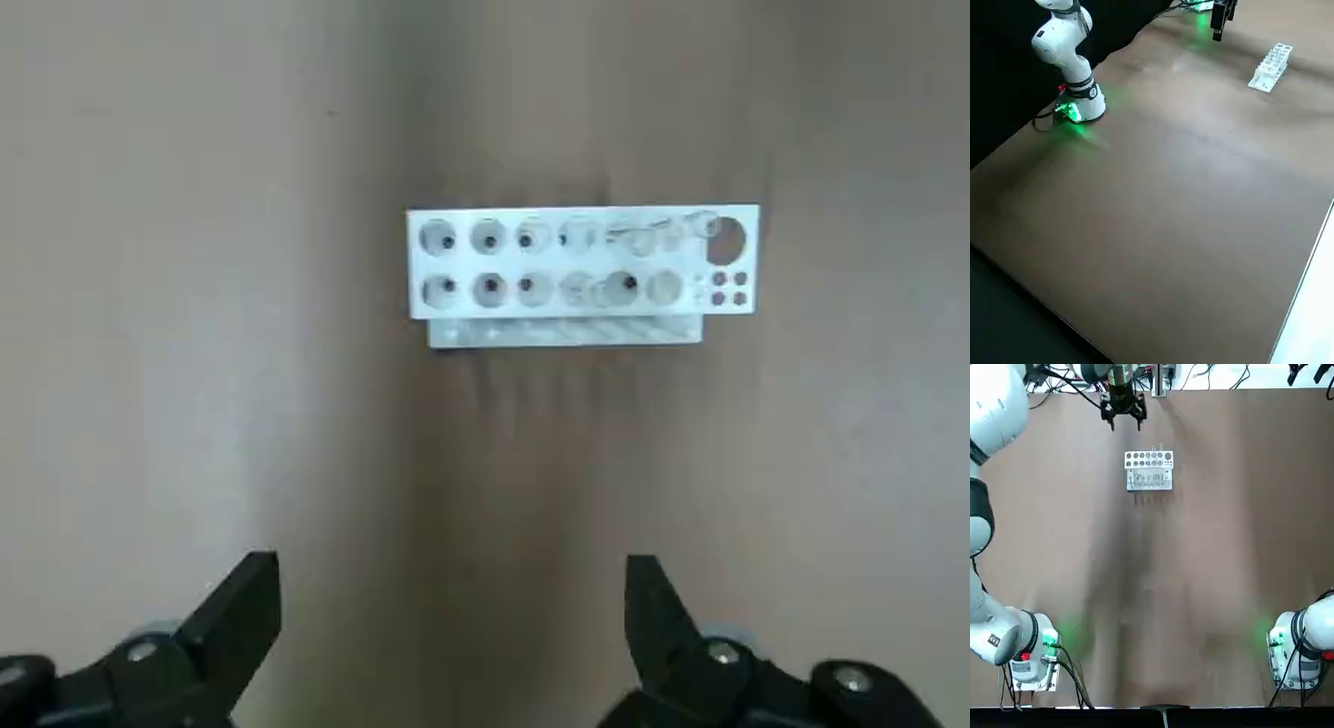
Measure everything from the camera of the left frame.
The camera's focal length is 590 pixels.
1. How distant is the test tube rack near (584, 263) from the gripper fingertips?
259mm.
